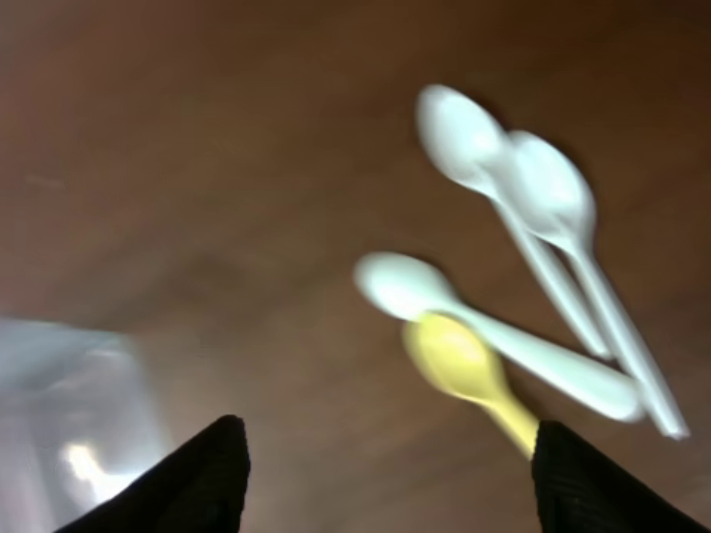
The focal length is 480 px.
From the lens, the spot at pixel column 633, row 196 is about 9.8 inches away.
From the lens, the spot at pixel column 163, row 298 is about 12.7 inches away.
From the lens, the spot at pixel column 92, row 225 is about 13.8 inches away.
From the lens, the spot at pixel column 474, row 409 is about 10.0 inches away.
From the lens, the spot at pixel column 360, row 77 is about 12.2 inches away.
